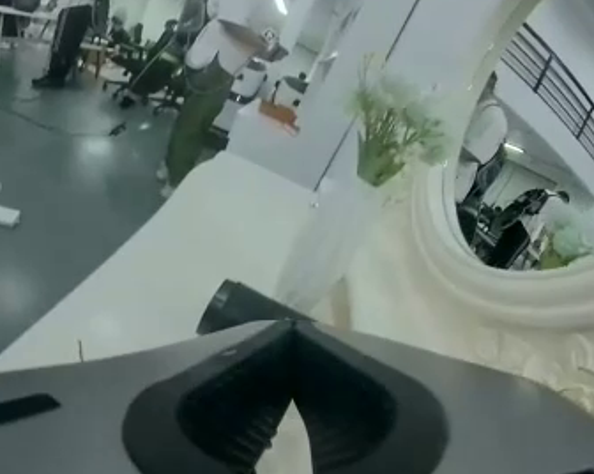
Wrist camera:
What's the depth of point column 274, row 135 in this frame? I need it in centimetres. about 147.8 centimetres
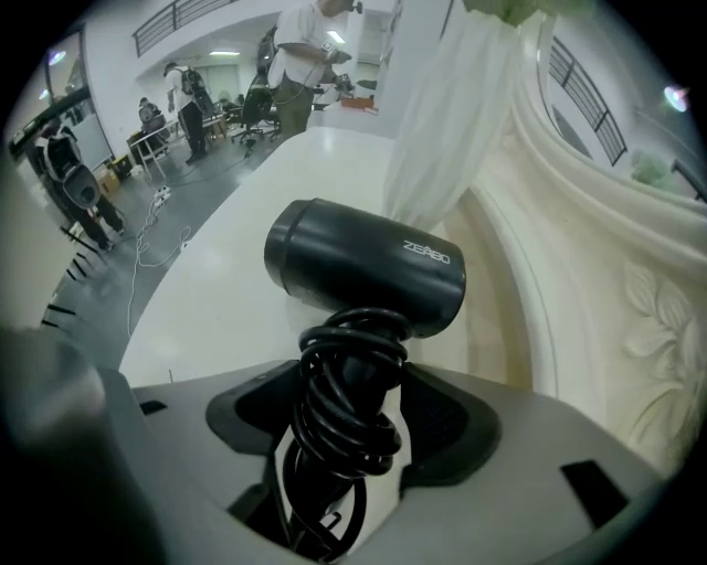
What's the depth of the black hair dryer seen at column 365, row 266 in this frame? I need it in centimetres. about 9.9 centimetres
